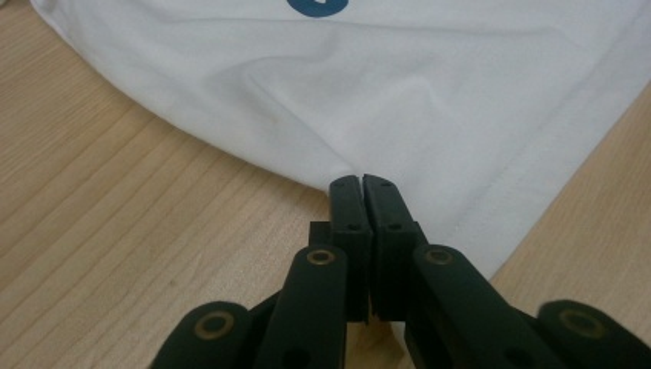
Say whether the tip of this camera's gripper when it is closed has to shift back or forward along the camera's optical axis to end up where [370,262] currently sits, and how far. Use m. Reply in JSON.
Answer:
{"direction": "back", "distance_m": 0.034}

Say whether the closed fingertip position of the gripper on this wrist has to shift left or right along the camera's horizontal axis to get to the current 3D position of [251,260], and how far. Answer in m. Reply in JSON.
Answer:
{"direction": "left", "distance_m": 0.037}

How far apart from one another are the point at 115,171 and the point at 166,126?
0.03m

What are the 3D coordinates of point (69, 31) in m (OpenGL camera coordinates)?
(-0.117, 0.070, -0.151)

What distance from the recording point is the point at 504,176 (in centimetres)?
11.0

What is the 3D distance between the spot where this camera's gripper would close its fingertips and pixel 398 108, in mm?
38

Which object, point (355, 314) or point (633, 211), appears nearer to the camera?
point (355, 314)

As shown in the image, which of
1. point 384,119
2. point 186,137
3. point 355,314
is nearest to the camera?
point 355,314

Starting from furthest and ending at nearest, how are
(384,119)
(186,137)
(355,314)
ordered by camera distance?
(186,137)
(384,119)
(355,314)

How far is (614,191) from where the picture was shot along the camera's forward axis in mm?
131

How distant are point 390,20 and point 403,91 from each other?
0.04 metres

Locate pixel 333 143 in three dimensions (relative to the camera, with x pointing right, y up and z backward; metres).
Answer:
(0.003, 0.013, -0.109)

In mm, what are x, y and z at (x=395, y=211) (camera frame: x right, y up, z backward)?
(17, -6, -81)

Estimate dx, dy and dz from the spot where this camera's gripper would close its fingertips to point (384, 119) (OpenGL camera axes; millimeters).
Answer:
(11, 30, -1)

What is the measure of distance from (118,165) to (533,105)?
16.3 centimetres

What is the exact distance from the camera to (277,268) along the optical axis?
0.393ft

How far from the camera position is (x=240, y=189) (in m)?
0.13

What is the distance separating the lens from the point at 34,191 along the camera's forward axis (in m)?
0.13

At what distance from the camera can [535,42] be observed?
0.465 ft

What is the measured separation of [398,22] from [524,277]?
11.4 centimetres

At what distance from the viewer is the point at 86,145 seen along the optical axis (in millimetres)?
136

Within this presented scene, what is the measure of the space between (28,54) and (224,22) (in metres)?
0.10

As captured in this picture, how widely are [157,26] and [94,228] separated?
8.2 centimetres

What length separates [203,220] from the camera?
12.5 cm

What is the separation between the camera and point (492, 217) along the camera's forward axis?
0.340 ft

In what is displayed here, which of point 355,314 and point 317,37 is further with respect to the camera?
point 317,37
